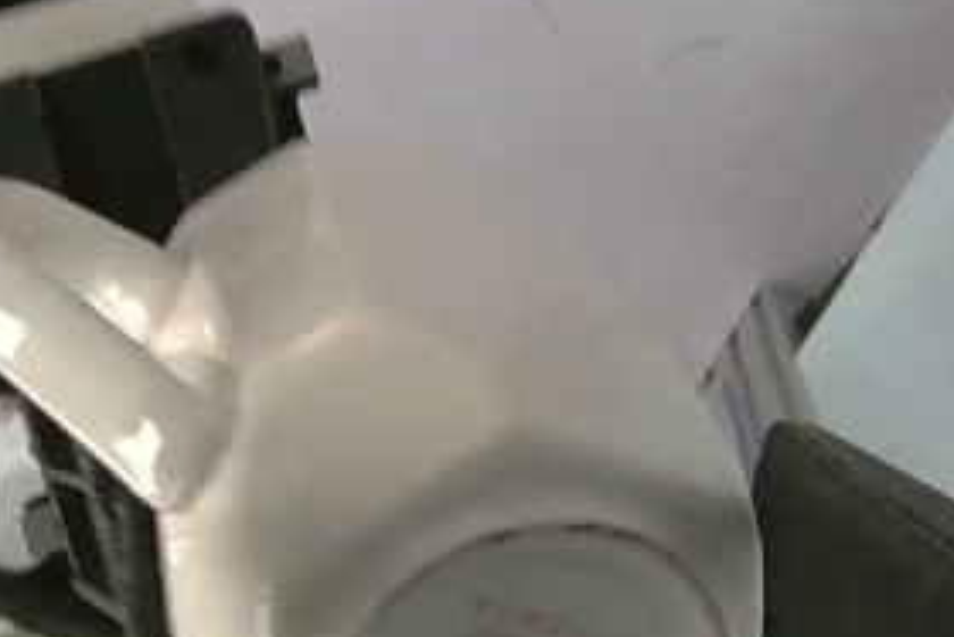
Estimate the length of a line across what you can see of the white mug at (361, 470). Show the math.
True span ≈ 6.6 cm
Edge pixels: (169, 599), (623, 297)
Span in pixels = √((623 − 169)² + (599 − 297)²) = 545 px
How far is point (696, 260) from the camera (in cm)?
82.9
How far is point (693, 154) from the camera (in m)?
0.788
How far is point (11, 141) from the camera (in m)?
0.252
